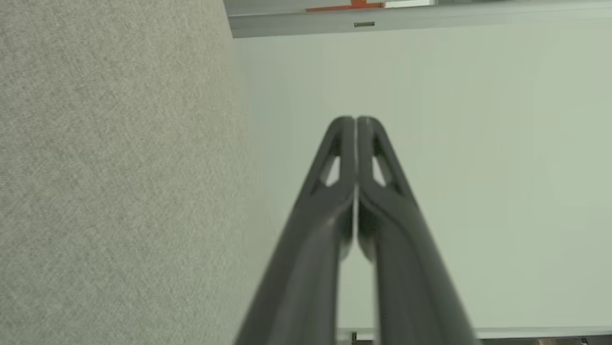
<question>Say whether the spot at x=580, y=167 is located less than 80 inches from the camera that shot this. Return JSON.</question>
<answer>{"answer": true}</answer>
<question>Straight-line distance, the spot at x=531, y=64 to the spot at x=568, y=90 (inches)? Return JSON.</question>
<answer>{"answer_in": 3.7}</answer>
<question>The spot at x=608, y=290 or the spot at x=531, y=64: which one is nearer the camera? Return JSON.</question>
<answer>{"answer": "spot at x=531, y=64"}</answer>
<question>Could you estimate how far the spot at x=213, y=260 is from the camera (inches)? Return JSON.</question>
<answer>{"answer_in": 14.0}</answer>
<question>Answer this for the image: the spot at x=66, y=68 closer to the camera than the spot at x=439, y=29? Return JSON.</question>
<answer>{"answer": true}</answer>
